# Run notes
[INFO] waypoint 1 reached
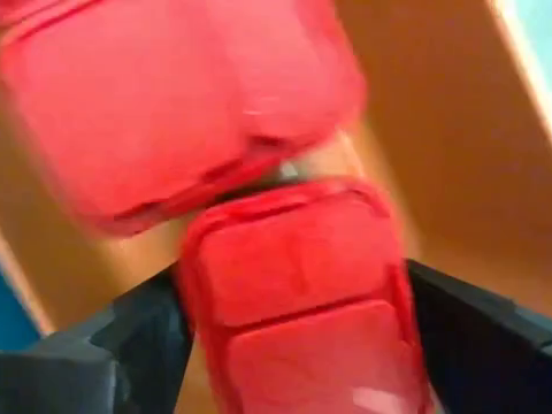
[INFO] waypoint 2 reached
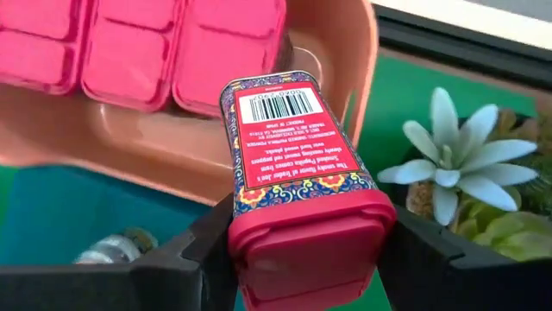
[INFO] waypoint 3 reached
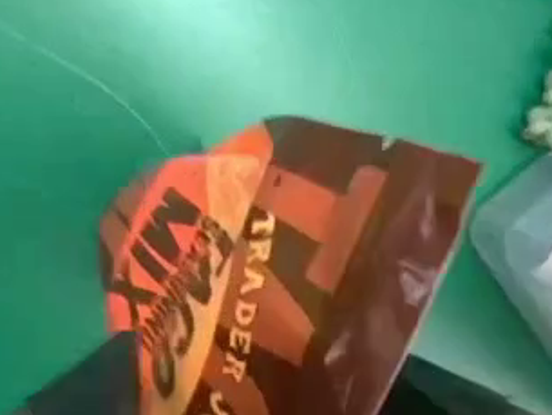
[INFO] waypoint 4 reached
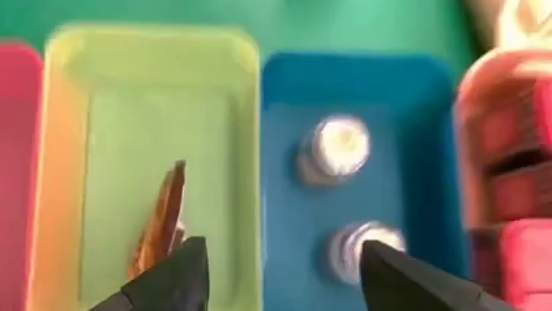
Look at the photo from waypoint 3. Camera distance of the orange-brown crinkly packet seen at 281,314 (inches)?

3.1

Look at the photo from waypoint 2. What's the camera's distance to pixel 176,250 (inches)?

2.5

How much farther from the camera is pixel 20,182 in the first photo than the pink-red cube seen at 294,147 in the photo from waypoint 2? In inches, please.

1.9

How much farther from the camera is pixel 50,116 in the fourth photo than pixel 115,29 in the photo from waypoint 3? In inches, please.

2.5

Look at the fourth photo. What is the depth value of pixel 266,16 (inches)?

13.3

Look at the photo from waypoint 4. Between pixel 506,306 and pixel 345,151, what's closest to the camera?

pixel 506,306

